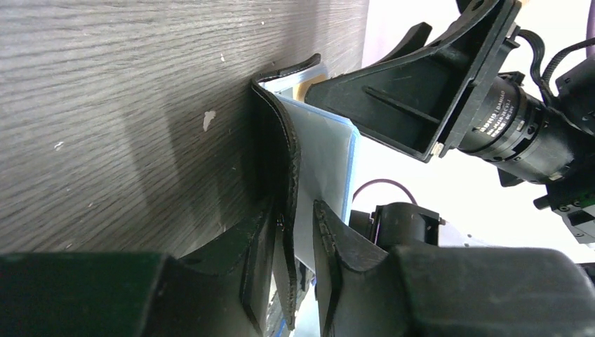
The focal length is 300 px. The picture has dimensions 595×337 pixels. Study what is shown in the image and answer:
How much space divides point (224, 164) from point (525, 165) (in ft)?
0.720

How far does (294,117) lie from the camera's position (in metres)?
0.143

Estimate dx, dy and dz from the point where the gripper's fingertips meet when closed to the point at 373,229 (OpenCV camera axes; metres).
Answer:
(0.106, 0.063, 0.262)

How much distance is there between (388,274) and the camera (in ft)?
0.123

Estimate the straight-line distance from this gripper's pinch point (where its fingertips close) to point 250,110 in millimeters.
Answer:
59

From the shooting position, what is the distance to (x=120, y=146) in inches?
3.50

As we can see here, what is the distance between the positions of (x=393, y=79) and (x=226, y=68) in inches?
3.94

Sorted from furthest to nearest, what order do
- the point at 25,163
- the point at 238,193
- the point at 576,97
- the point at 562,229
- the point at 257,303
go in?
the point at 562,229
the point at 576,97
the point at 238,193
the point at 257,303
the point at 25,163

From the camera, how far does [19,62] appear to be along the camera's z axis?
0.062m

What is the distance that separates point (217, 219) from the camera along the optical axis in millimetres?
155

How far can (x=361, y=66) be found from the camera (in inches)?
23.69

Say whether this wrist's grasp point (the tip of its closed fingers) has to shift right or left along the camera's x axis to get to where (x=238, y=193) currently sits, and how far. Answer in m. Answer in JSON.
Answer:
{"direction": "left", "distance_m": 0.031}

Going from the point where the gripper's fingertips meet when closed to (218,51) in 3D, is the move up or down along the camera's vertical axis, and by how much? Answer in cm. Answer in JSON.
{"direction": "up", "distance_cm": 6.9}

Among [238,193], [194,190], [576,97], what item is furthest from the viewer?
[576,97]

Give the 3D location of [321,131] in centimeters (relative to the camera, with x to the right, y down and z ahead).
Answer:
(1.1, -1.7, 13.4)

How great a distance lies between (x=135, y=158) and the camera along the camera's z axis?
0.096 meters

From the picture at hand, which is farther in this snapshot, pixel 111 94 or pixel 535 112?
pixel 535 112

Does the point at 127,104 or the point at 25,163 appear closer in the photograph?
the point at 25,163

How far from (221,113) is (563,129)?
0.771 ft

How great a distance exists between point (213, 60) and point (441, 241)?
359 millimetres

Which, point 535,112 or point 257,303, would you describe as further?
point 535,112

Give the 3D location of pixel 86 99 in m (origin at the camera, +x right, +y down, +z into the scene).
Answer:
(-0.054, -0.018, 0.077)

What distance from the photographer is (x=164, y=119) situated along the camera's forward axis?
4.12 inches

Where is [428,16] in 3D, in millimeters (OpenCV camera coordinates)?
(232, -272, 531)

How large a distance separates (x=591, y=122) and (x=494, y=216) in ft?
1.782

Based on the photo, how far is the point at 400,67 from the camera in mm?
180

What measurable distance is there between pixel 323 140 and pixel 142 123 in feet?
0.237
